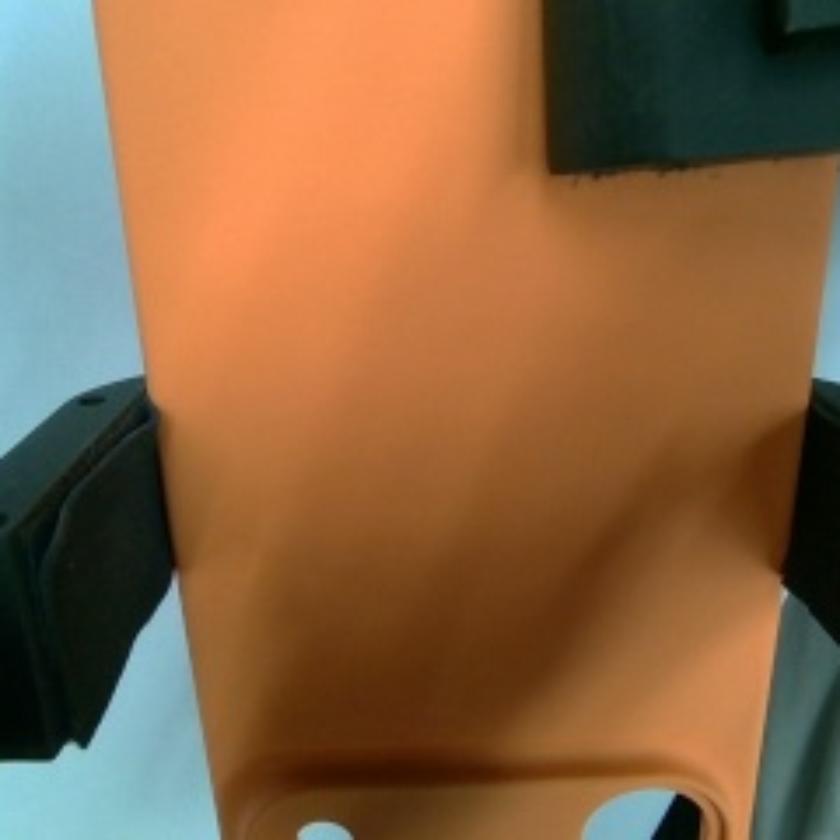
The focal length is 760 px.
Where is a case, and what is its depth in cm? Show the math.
Location: (470, 351)
Edge pixels: (162, 420), (803, 420)
Apparent size = 803 - 162 = 641 px
True size: about 6.8 cm
Distance = focal length * true size / apparent size = 760 * 6.8 / 641 = 8.1 cm
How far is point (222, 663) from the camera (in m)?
0.089
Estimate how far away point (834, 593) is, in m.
0.081
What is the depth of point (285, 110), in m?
0.071
